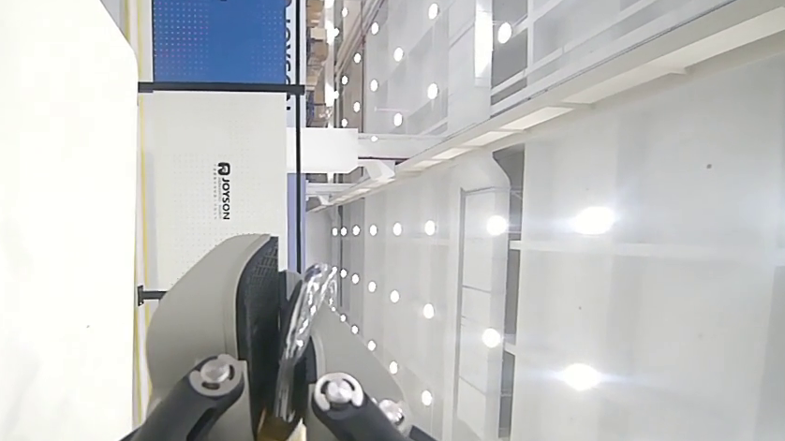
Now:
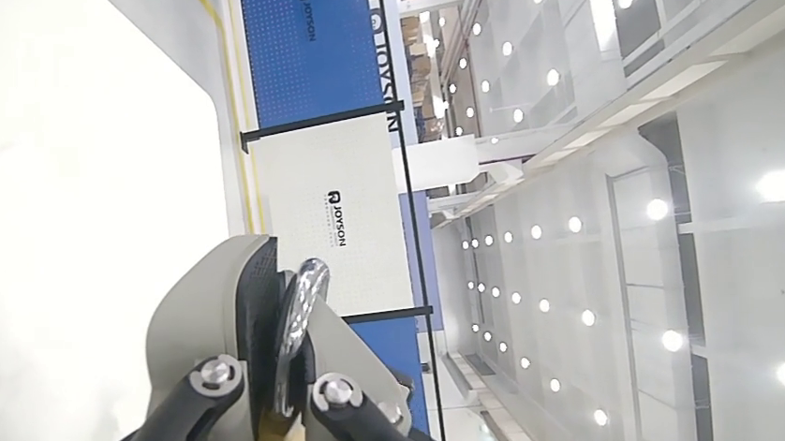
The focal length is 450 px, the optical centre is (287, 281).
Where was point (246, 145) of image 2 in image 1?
[139, 96]
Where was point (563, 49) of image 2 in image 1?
[445, 66]
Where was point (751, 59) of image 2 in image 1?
[592, 111]
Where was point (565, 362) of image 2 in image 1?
[404, 348]
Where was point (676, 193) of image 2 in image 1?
[513, 214]
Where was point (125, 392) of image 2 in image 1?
[31, 390]
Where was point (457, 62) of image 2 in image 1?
[352, 55]
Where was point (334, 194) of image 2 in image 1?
[224, 165]
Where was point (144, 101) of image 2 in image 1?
[77, 52]
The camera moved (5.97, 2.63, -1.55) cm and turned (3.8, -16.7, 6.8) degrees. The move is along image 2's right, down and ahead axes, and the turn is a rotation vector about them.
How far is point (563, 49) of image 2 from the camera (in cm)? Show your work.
Same point in image 1: (445, 66)
Lens distortion: too large to triangulate
Depth ~ 692.7 cm
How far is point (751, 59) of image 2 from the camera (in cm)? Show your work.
Same point in image 1: (592, 111)
Lens distortion: too large to triangulate
Depth ~ 458.2 cm
